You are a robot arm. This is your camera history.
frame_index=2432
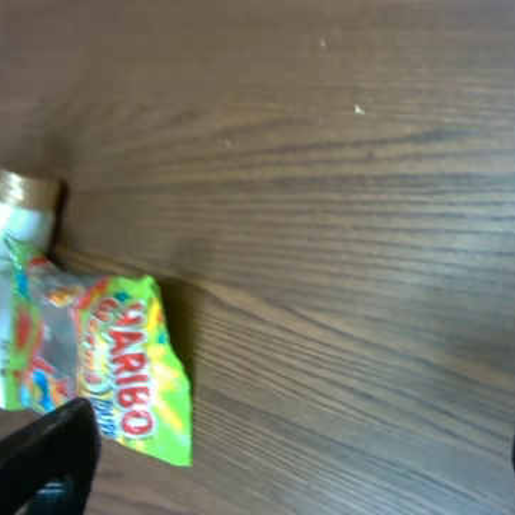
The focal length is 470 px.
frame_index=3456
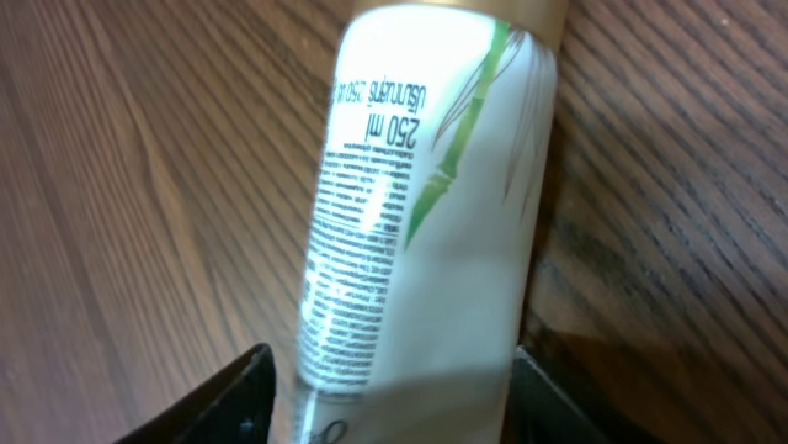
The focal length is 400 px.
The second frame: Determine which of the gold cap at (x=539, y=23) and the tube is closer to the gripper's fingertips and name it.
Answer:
the tube
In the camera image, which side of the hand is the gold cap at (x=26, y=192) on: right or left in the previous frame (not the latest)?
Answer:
left
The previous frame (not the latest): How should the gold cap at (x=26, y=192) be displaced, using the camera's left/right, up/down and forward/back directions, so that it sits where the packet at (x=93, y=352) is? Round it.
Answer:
3 inches right, 5 inches down, 2 inches back
